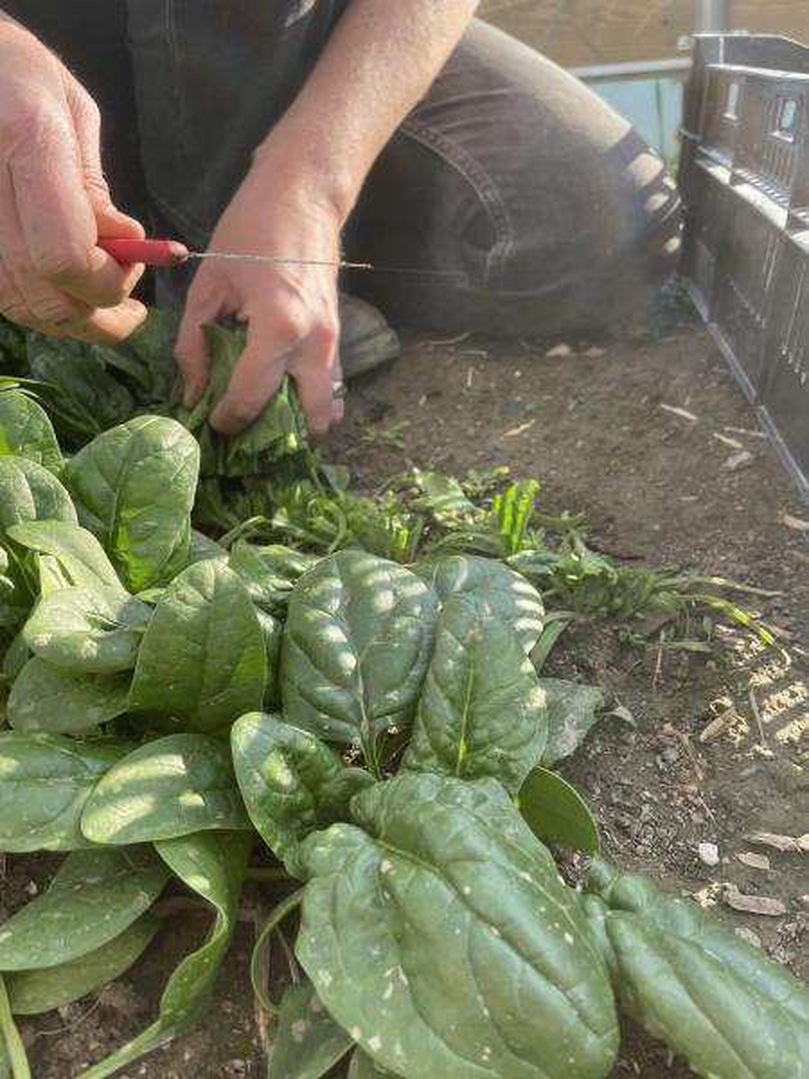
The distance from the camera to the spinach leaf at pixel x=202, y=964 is 757 mm.
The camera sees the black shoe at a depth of 1323 mm.
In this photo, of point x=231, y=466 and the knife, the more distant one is point x=231, y=466.
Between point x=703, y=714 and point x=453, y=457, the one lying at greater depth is point x=453, y=457.
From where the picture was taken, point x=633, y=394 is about 1275 mm away.
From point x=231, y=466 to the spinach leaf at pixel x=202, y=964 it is 438 mm.
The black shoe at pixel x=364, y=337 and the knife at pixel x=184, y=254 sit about 368 mm from each other.
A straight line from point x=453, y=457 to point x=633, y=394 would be 154 mm long.
